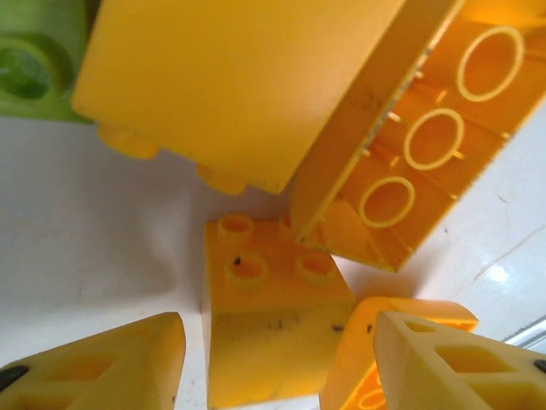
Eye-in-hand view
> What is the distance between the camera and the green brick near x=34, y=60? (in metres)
0.046 m
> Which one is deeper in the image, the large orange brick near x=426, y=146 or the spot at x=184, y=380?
The spot at x=184, y=380
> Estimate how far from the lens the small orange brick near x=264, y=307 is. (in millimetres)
69 mm
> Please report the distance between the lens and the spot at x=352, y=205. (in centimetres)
7.4 cm
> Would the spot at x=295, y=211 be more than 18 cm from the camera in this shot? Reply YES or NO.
NO
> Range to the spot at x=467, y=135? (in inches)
2.9 in
